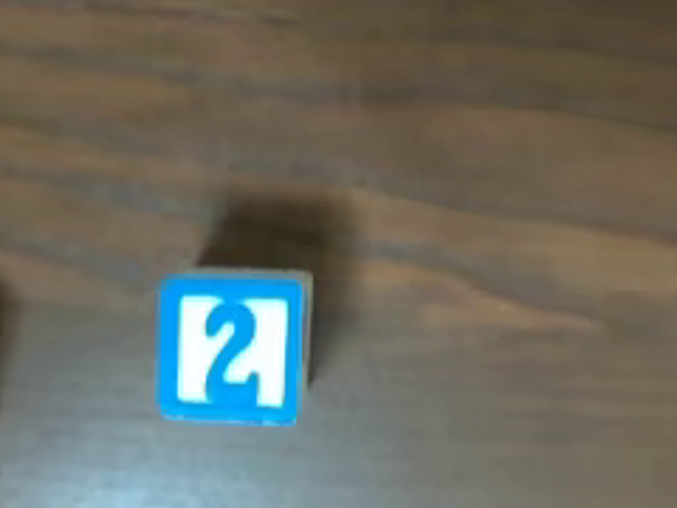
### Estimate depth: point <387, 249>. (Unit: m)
0.218 m.

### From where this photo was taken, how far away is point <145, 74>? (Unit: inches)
8.6 in.

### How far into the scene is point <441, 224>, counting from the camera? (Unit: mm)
217 mm.

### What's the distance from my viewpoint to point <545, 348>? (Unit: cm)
21.7 cm.

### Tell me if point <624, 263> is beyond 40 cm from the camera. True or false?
False.

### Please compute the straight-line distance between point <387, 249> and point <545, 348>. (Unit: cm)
4.4 cm.

